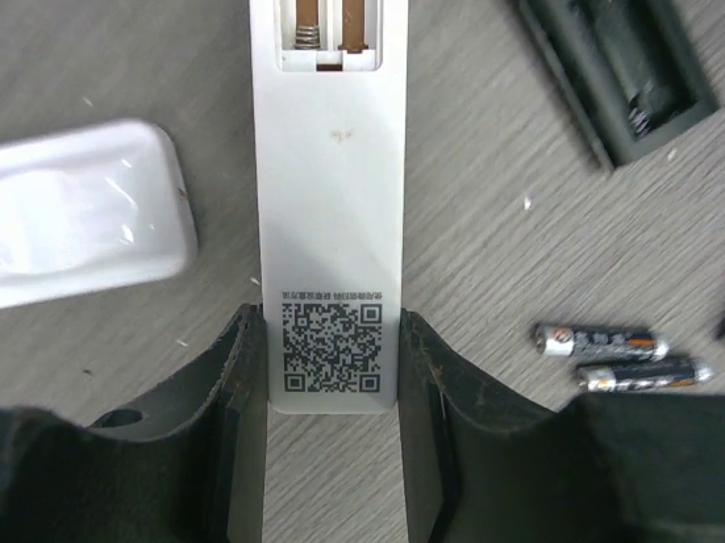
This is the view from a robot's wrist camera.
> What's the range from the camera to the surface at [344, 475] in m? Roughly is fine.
0.19 meters
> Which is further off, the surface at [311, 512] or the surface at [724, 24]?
The surface at [311, 512]
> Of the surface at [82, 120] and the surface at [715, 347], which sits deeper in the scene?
The surface at [715, 347]
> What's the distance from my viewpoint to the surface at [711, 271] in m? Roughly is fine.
0.18 meters
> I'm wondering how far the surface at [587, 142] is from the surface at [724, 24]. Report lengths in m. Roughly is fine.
0.05 meters
